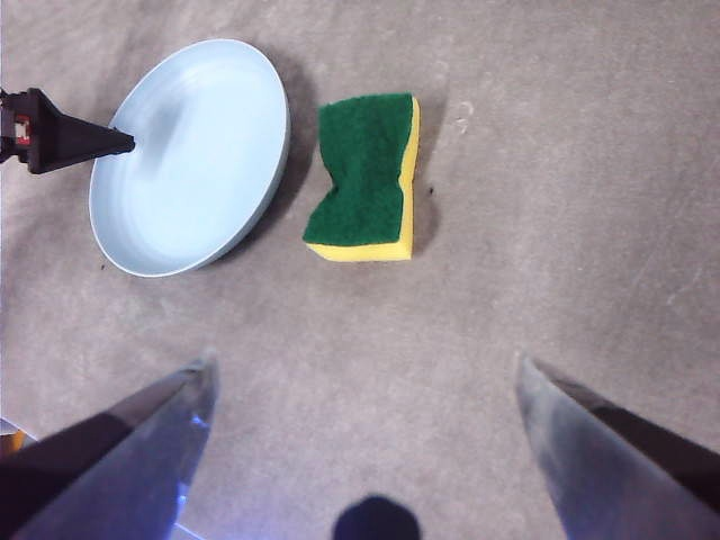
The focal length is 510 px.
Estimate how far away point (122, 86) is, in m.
0.50
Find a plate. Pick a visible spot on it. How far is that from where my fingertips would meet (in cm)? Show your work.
Where the fingertips would meet: pixel (368, 366), depth ≈ 13.4 cm
Plate: pixel (173, 203), depth ≈ 42.2 cm
Forward = object depth - fingertip depth = 42.2 - 13.4 = 28.8 cm
Right of the fingertips ≈ -16.2 cm
Down from the fingertips ≈ -8.0 cm
Total distance = sqrt(forward^2 + right^2 + down^2) = sqrt(28.8^2 + (-16.2)^2 + (-8.0)^2) = 34.0 cm
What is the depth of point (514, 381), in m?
0.28
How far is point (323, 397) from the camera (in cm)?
32.4
